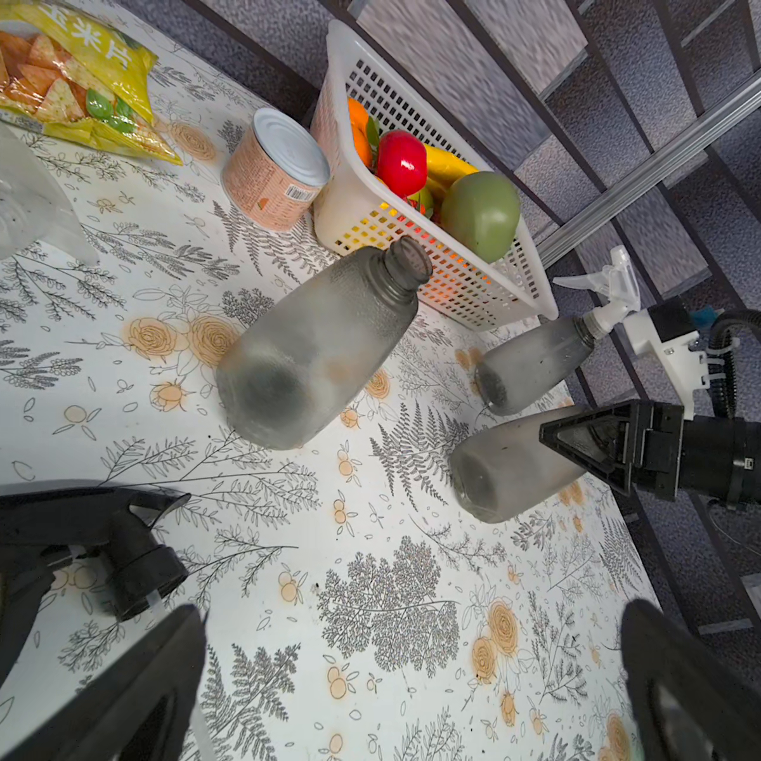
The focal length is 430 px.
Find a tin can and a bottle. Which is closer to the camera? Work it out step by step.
Tin can: pixel (276, 172), depth ≈ 35.2 cm
Bottle: pixel (314, 350), depth ≈ 23.5 cm
Depths: 23.5 < 35.2
Closer to the camera: bottle
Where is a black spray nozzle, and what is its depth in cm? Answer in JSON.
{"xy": [35, 524], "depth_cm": 18.0}
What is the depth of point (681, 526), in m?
0.683
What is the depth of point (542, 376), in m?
0.491
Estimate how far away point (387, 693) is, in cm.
27.2
